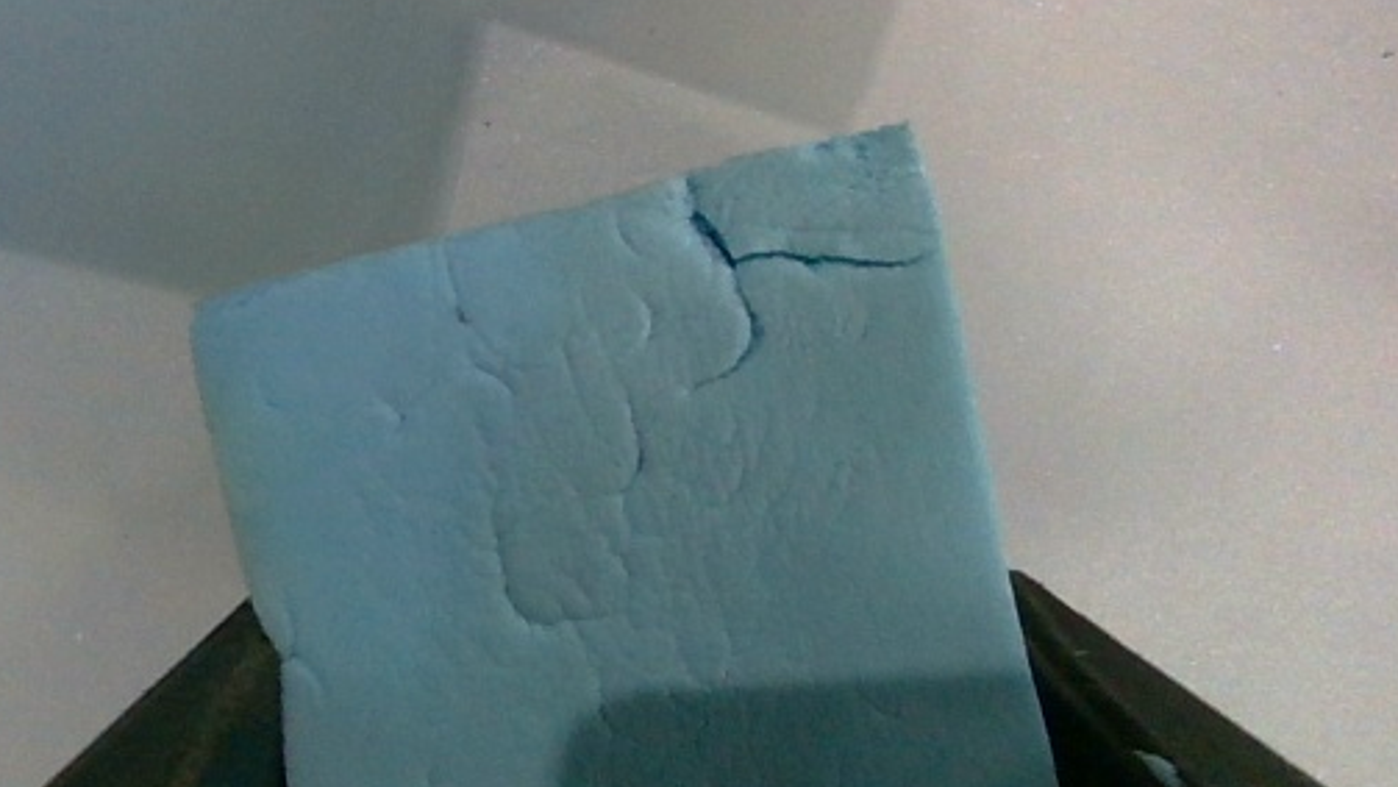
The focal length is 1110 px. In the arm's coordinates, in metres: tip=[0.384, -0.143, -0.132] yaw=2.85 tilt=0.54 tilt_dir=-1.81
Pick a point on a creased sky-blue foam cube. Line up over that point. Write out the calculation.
Creased sky-blue foam cube: pixel (626, 524)
Going straight down, the gripper lands at: (637, 604)
Gap right in the picture ≈ -0.003 m
Gap up in the picture ≈ 0.009 m
Picture right, in the arm's axes = (cos(yaw), sin(yaw)) = (cos(2.85), sin(2.85)) = (-0.958, 0.287)
Picture up, in the arm's axes = (-sin(yaw), cos(yaw)) = (-0.287, -0.958)
Move = gap right * picture right + gap up * picture up = -0.003 * (-0.958, 0.287) + 0.009 * (-0.287, -0.958) = (0.000, -0.009) m
Goal = tip + move = (0.384, -0.143) + (0.000, -0.009) = (0.384, -0.152) m
Length of the move = sqrt(0.000^2 + (-0.009)^2) = 0.009 m
Lined up before the move (within 0.02 m)? 0.009 < 0.02, so yes
